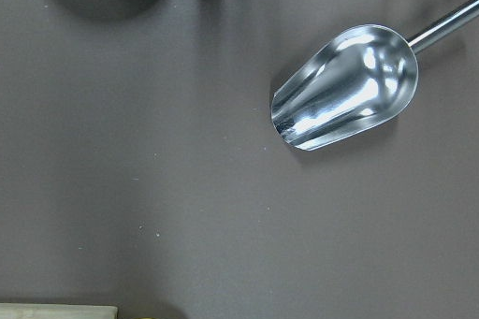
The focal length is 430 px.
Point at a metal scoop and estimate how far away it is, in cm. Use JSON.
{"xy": [357, 82], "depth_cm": 43.2}
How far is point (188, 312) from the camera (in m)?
0.444
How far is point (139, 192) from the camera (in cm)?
44.5
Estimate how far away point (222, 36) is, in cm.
45.5
